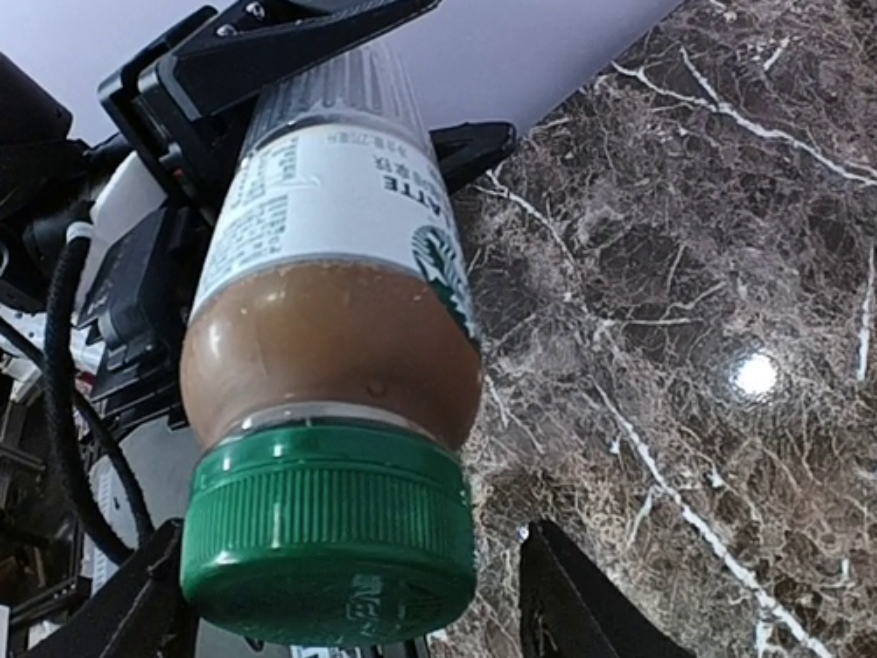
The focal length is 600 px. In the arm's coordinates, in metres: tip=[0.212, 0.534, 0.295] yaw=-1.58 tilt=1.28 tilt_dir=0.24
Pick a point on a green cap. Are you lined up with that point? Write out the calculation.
Green cap: at (329, 531)
Where the gripper would land if lowered vertically: (360, 552)
Offset right in the image: about 0.020 m (measured in the arm's xy plane; from this camera angle, the point appears left of the landing spot)
Offset up in the image: about -0.006 m (measured in the arm's xy plane; from this camera angle, the point appears above the landing spot)
Image right, in the arm's axes = (cos(yaw), sin(yaw)) = (cos(-1.58), sin(-1.58)) = (-0.009, -1.000)
Image up, in the arm's axes = (-sin(yaw), cos(yaw)) = (1.000, -0.009)
Move = offset right * image right + offset up * image up = 0.020 * (-0.009, -1.000) + (-0.006) * (1.000, -0.009) = (-0.006, -0.020) m
Goal = tip + move = (0.212, 0.534) + (-0.006, -0.020) = (0.206, 0.514) m
Distance to move = sqrt((-0.006)^2 + (-0.020)^2) = 0.021 m
Lined up (within 0.02 m)? 0.021 >= 0.02, so no
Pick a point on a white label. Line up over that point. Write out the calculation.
White label: at (333, 189)
Where the gripper would land if lowered vertically: (360, 552)
Offset right in the image: about 0.019 m (measured in the arm's xy plane; from this camera angle, the point appears left of the landing spot)
Offset up in the image: about 0.054 m
Image right, in the arm's axes = (cos(yaw), sin(yaw)) = (cos(-1.58), sin(-1.58)) = (-0.009, -1.000)
Image up, in the arm's axes = (-sin(yaw), cos(yaw)) = (1.000, -0.009)
Move = offset right * image right + offset up * image up = 0.019 * (-0.009, -1.000) + 0.054 * (1.000, -0.009) = (0.054, -0.019) m
Goal = tip + move = (0.212, 0.534) + (0.054, -0.019) = (0.266, 0.515) m
Distance to move = sqrt(0.054^2 + (-0.019)^2) = 0.057 m
Lined up before the move (within 0.02 m)? 0.057 >= 0.02, so no
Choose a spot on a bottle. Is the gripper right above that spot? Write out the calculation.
Bottle: at (329, 364)
Where the gripper would land if lowered vertically: (360, 552)
Offset right in the image: about 0.019 m (measured in the arm's xy plane; from this camera angle, the point appears left of the landing spot)
Offset up in the image: about 0.018 m
Image right, in the arm's axes = (cos(yaw), sin(yaw)) = (cos(-1.58), sin(-1.58)) = (-0.009, -1.000)
Image up, in the arm's axes = (-sin(yaw), cos(yaw)) = (1.000, -0.009)
Move = offset right * image right + offset up * image up = 0.019 * (-0.009, -1.000) + 0.018 * (1.000, -0.009) = (0.018, -0.019) m
Goal = tip + move = (0.212, 0.534) + (0.018, -0.019) = (0.230, 0.515) m
Distance to move = sqrt(0.018^2 + (-0.019)^2) = 0.026 m
Lined up (within 0.02 m)? 0.026 >= 0.02, so no
